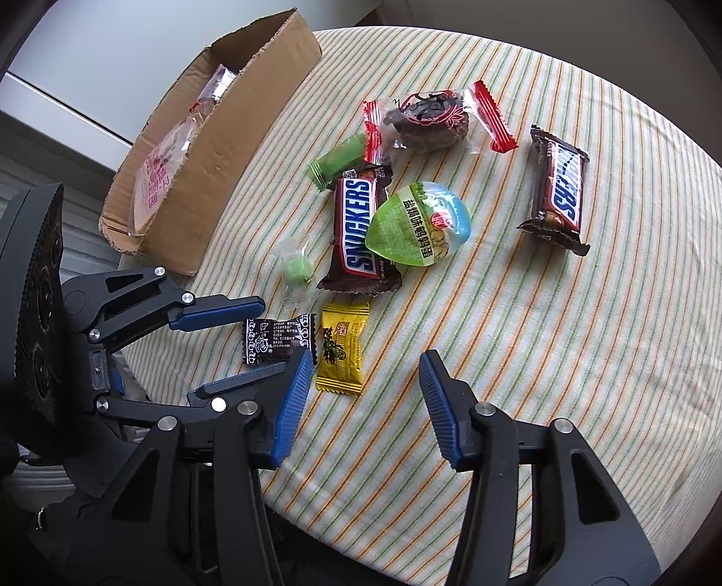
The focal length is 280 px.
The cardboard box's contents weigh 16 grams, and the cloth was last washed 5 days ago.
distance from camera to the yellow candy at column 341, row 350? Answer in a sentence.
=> The camera is separated from the yellow candy at column 341, row 350 by 4.7 in.
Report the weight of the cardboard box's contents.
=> The cardboard box's contents weigh 16 grams.
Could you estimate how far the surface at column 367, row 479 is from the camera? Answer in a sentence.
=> The surface at column 367, row 479 appears at a camera distance of 4.1 in.
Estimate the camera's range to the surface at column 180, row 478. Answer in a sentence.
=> The surface at column 180, row 478 appears at a camera distance of 1.7 in.
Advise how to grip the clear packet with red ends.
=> Grip it gently around the middle.
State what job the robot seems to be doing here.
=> The grippers seem to be picking up wrapped snacks, perhaps to put them in the cardboard box.
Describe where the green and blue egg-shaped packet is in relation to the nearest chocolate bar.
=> It is right beside the Snickers bar, partly overlapping its right edge.
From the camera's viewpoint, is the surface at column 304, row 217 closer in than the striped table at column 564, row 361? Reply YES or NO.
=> NO
